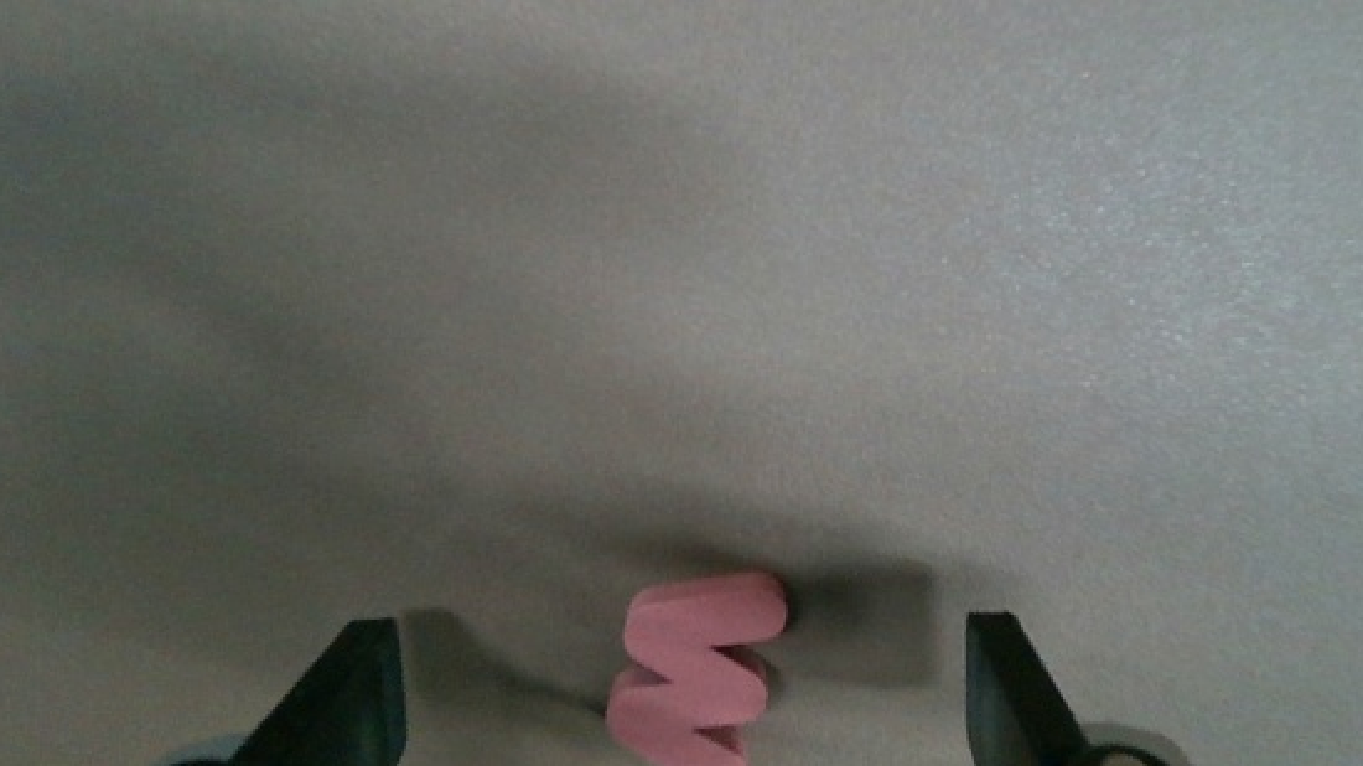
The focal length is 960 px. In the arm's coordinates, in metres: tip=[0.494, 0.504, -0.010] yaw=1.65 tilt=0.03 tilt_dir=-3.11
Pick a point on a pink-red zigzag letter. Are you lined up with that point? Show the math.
Pink-red zigzag letter: pixel (697, 687)
Going straight down, the gripper lands at: (685, 628)
Error right in the image ≈ 0.003 m
Error up in the image ≈ -0.003 m
Image right, in the arm's axes = (cos(yaw), sin(yaw)) = (cos(1.65), sin(1.65)) = (-0.079, 0.997)
Image up, in the arm's axes = (-sin(yaw), cos(yaw)) = (-0.997, -0.079)
Move = error right × image right + error up × image up = 0.003 × (-0.079, 0.997) + (-0.003) × (-0.997, -0.079) = (0.003, 0.003) m
Target = tip + move = (0.494, 0.504) + (0.003, 0.003) = (0.497, 0.507) m
Length of the move = √(0.003² + 0.003²) = 0.004 m
Lined up (within 0.02 m)? 0.004 < 0.02, so yes
